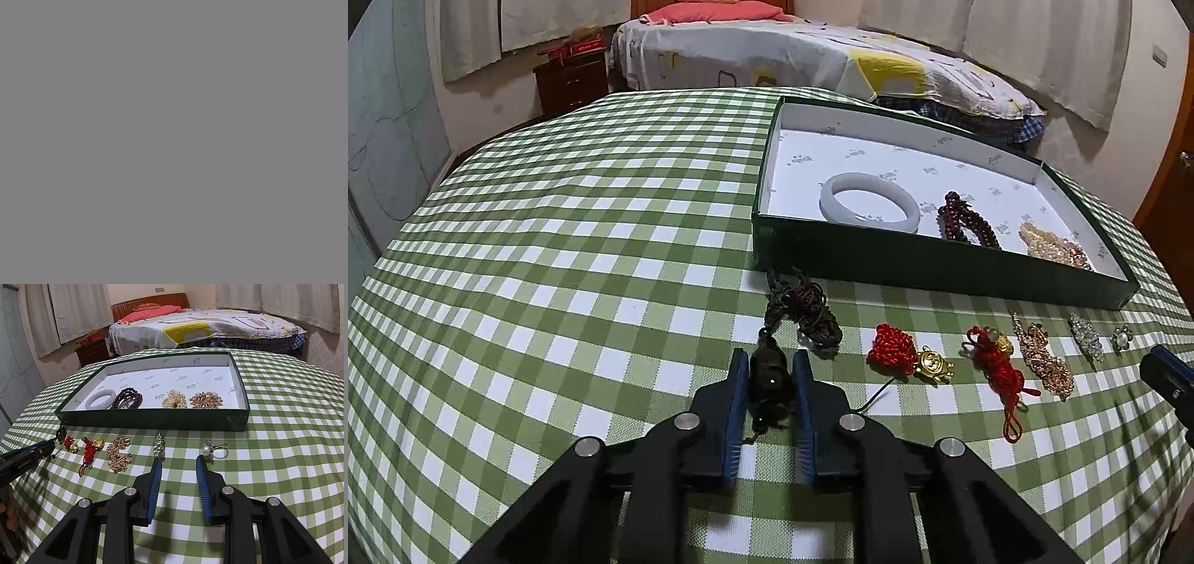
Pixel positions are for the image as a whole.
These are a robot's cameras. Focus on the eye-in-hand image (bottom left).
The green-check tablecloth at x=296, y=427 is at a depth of 6.4 inches.
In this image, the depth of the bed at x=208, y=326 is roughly 22.3 inches.
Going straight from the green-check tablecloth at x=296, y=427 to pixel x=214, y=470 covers 5.4 inches.
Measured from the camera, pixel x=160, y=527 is 4.5 inches away.
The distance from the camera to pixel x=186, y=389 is 10.5 inches.
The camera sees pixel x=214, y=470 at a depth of 5.9 inches.
